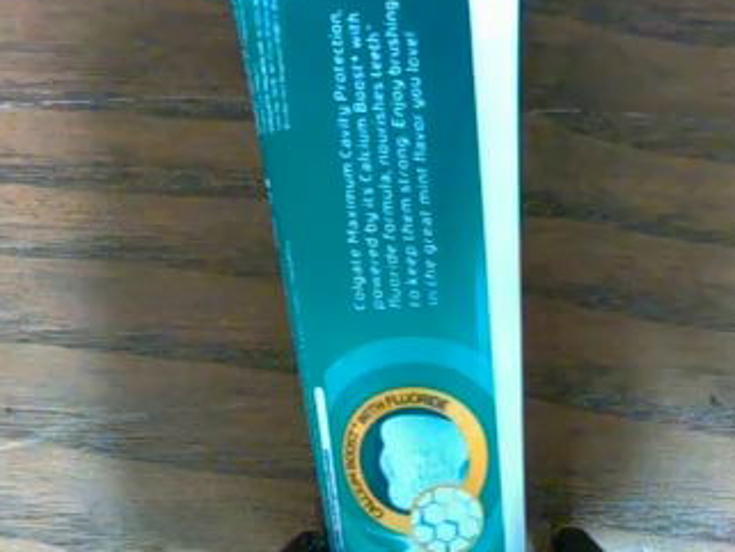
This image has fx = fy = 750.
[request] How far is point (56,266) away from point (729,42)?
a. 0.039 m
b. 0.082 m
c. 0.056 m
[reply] b.
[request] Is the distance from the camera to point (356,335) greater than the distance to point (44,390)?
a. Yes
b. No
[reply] b.
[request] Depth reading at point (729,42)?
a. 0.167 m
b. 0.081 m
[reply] b.
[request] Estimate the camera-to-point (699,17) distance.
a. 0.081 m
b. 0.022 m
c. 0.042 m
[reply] a.
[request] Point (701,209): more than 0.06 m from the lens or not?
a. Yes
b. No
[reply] a.
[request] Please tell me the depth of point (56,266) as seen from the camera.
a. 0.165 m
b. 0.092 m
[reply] b.
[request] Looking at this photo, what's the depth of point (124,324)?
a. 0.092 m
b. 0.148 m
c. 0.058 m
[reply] a.
